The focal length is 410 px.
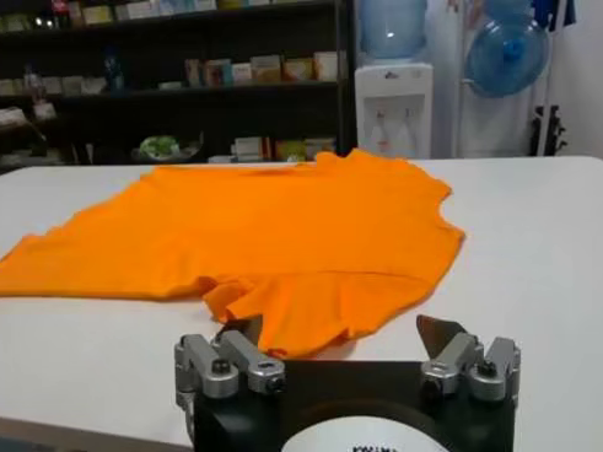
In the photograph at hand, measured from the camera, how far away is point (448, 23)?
5.630ft

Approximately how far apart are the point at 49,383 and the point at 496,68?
60.55 inches

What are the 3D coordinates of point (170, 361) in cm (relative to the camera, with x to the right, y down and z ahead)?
(-10.3, 10.7, 32.3)

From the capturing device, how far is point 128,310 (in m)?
0.40

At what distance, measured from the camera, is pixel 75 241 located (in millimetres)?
549

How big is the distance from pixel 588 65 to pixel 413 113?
2.639ft

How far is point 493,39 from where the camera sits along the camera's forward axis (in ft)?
4.65

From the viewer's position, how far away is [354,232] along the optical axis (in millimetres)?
491

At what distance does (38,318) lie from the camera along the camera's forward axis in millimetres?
401

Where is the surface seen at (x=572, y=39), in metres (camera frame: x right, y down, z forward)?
(1.123, -0.769, 1.622)

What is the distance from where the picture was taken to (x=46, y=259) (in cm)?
50.6

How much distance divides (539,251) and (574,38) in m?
1.69

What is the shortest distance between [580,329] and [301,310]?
0.22 m

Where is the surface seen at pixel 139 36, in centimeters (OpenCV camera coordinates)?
(-82.5, -96.6, 211.4)

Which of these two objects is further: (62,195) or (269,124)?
(269,124)

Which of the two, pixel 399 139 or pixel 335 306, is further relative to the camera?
pixel 399 139

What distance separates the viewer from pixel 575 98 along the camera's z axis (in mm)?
1703

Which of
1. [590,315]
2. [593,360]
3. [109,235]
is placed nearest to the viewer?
[593,360]

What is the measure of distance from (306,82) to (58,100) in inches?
50.18

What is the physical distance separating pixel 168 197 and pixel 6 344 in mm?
344

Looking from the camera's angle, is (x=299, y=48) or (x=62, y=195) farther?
(x=299, y=48)

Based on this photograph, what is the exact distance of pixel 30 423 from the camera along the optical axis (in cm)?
28.6

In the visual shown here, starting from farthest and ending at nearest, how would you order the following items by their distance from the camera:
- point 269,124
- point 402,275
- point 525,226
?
point 269,124
point 525,226
point 402,275
